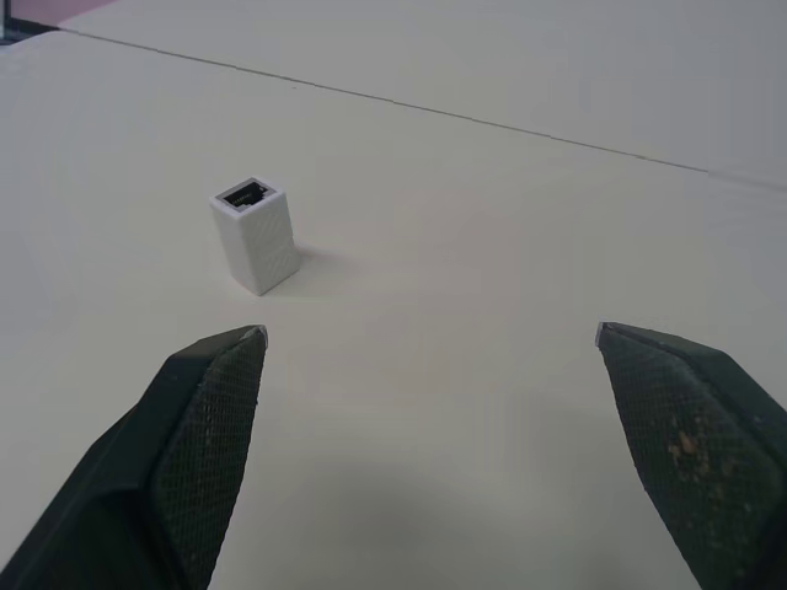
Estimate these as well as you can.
I'm curious how long the white coupler is.
A: 2.0 centimeters B: 1.0 centimeters C: 4.3 centimeters
Answer: C: 4.3 centimeters
5.3 centimeters of clearance, enough for the white coupler?
A: Yes B: No
Answer: A: Yes
